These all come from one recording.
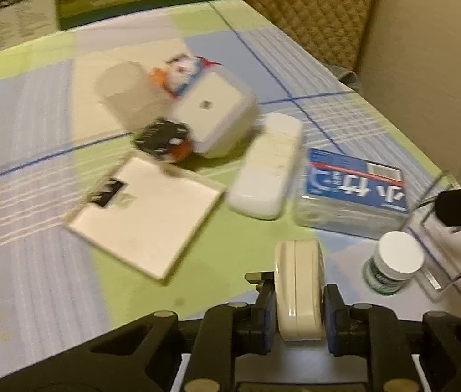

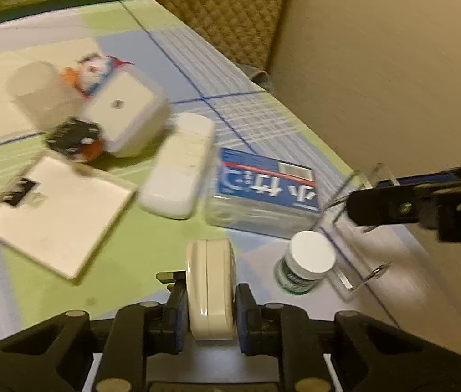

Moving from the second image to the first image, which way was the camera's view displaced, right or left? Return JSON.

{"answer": "left"}

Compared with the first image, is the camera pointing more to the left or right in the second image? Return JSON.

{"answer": "right"}

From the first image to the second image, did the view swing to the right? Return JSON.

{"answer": "yes"}

